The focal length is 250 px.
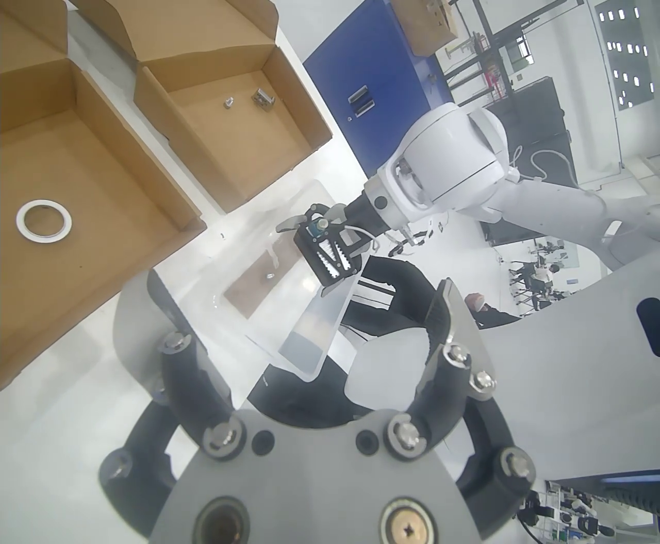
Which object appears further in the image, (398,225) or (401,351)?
(401,351)

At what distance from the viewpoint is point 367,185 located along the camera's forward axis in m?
0.30

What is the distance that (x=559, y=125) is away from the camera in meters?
3.28

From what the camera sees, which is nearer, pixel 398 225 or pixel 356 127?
pixel 398 225

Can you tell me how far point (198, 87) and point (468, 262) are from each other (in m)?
4.26

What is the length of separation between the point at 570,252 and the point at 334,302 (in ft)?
20.96

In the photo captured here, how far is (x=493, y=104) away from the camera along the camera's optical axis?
353.0 centimetres

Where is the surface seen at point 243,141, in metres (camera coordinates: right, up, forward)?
(-0.147, 0.250, 0.467)

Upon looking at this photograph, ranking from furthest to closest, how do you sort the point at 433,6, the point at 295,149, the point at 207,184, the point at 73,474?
the point at 433,6
the point at 295,149
the point at 207,184
the point at 73,474

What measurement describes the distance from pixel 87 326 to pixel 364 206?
35.7 cm

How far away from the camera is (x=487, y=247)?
15.706 feet

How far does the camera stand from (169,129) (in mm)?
346

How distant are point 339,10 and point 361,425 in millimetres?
3520

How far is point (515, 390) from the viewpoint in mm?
303

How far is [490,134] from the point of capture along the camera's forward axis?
0.23 meters

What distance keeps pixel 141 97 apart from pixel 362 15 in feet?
3.67

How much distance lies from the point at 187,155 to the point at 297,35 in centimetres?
212.7

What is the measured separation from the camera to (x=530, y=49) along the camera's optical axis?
3508mm

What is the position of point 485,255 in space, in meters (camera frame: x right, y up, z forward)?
(3.134, 0.308, 4.602)

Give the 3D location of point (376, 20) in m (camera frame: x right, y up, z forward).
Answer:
(0.232, 1.035, 0.953)

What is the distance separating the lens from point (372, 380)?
1.495 feet

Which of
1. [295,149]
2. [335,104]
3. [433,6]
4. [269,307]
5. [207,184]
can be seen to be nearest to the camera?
[207,184]
